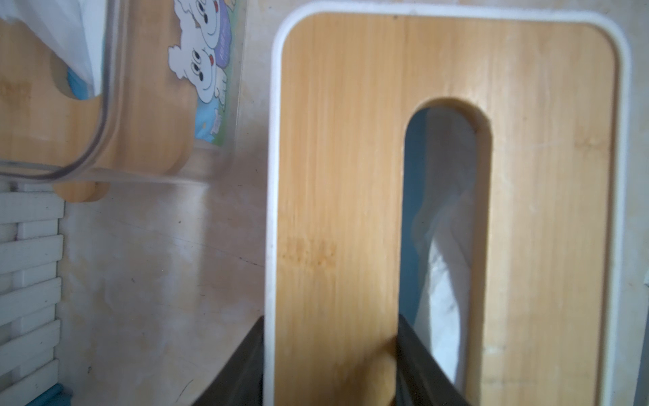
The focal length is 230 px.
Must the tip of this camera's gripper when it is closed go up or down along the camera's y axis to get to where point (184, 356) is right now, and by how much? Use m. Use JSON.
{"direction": "down", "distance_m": 0.067}

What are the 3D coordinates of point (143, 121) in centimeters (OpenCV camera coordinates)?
(-7.4, -3.0, 9.1)

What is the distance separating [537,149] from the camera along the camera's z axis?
0.242 feet

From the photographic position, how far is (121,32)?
7.4 cm

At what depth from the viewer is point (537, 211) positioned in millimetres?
75

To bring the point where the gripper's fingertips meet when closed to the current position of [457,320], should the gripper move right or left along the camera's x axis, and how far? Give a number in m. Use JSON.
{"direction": "right", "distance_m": 0.047}

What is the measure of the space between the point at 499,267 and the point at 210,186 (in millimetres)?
185

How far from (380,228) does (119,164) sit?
9.9cm

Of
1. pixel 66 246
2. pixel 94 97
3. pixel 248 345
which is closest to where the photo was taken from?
pixel 248 345

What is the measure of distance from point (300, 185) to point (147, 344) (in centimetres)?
20.9

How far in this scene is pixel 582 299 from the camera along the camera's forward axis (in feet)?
0.249

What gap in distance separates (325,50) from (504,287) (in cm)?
9.4

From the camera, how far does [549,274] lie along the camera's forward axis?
76 mm

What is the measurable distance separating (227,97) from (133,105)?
81 millimetres

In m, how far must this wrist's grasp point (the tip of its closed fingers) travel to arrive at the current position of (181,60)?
0.131

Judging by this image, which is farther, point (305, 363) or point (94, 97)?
point (94, 97)

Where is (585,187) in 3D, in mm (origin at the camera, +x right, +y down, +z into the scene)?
(84, -4, 74)

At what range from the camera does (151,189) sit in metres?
0.179

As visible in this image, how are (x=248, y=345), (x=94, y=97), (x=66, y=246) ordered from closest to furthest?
1. (x=248, y=345)
2. (x=94, y=97)
3. (x=66, y=246)

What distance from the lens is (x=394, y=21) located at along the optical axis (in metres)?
0.074

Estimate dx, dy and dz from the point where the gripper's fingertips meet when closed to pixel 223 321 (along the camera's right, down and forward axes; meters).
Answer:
(-0.084, 0.040, 0.088)

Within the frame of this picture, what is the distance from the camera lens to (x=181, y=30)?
104 millimetres

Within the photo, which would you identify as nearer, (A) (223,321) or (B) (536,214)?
(B) (536,214)

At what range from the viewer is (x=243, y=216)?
0.180 m

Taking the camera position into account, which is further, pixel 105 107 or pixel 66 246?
pixel 66 246

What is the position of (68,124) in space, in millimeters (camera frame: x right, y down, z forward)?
(-131, -36, 114)

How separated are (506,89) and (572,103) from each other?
2.2 centimetres
